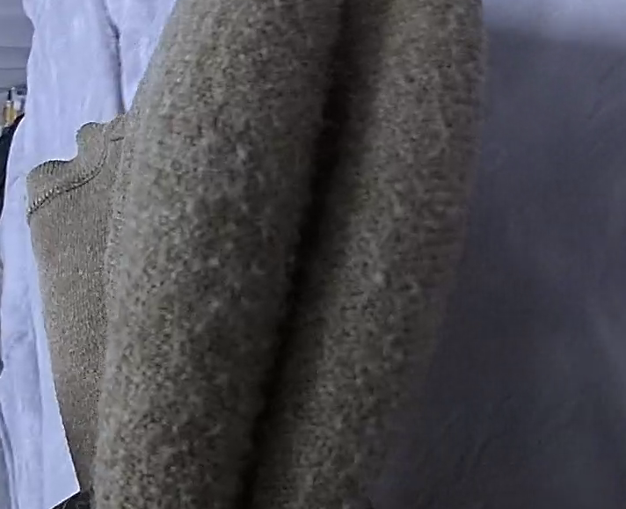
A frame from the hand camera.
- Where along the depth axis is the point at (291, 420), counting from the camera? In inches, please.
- 2.5 inches or so.
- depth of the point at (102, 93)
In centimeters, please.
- I'd estimate 50.5 centimeters.
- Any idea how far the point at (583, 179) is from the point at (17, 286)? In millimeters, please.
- I get 1240 millimeters.
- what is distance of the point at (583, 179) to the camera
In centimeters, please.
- Roughly 10.7 centimeters from the viewpoint.
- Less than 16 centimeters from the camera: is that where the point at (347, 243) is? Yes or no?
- Yes.
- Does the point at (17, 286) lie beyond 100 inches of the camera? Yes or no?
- No.
